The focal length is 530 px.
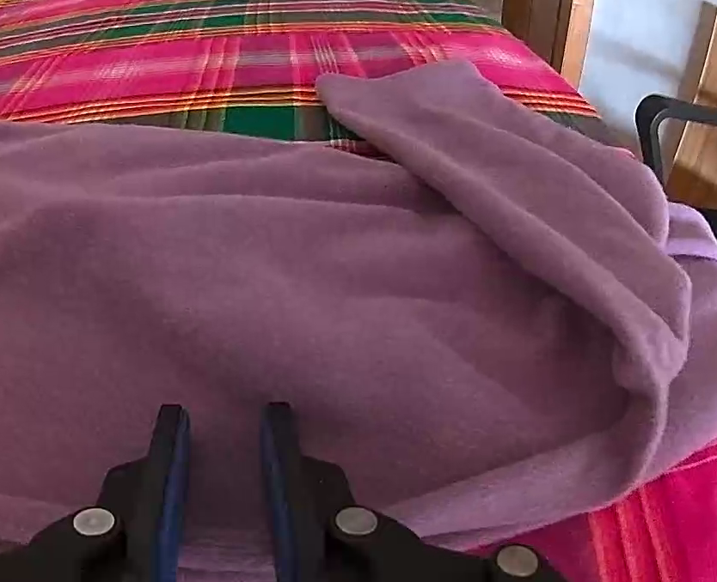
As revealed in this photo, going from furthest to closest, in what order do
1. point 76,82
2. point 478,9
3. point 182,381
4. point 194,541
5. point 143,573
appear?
point 478,9 > point 76,82 > point 182,381 > point 194,541 > point 143,573

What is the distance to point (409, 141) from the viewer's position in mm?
207

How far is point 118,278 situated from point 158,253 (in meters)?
0.013

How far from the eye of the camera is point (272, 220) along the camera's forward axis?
0.511ft

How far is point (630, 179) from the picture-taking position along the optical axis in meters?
0.197

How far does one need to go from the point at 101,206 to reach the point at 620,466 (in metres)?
0.161

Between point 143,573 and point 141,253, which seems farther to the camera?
point 141,253

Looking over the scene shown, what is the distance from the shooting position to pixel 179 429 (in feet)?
0.339

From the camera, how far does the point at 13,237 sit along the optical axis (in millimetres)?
133

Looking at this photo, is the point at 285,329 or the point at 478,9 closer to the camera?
the point at 285,329

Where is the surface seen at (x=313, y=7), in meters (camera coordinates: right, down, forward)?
(-0.028, -0.251, 0.419)

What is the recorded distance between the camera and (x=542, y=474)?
114 millimetres

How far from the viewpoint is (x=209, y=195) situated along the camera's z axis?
0.509 ft

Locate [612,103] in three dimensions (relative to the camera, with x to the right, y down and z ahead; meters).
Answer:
(0.787, -0.533, 1.374)

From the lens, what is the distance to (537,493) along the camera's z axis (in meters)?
0.113

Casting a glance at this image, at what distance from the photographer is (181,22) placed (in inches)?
15.25

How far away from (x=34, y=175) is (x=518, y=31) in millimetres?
1749

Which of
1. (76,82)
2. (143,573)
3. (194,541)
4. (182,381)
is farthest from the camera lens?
(76,82)

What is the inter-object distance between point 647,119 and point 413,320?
2.511ft

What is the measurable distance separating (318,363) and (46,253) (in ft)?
0.279

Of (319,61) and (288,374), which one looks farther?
(319,61)

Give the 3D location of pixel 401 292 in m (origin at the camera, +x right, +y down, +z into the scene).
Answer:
(0.012, 0.000, 0.150)

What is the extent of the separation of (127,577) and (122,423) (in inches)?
2.28
